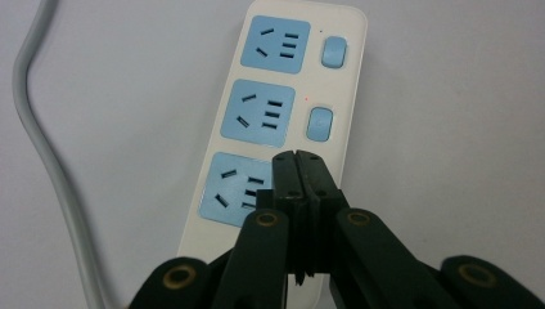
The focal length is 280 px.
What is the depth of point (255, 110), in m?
0.148
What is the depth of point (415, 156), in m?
0.164
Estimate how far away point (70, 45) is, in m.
0.206
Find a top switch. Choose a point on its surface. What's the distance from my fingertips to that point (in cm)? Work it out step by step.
Where the fingertips would meet: at (296, 173), depth ~ 11.4 cm
Top switch: at (334, 52), depth ~ 15.2 cm
Forward = object depth - fingertip depth = 15.2 - 11.4 = 3.8 cm
Right of the fingertips ~ 2.4 cm
Down from the fingertips ~ -6.3 cm
Straight-line distance = sqrt(forward**2 + right**2 + down**2) = sqrt(3.8**2 + 2.4**2 + (-6.3)**2) = 7.7 cm
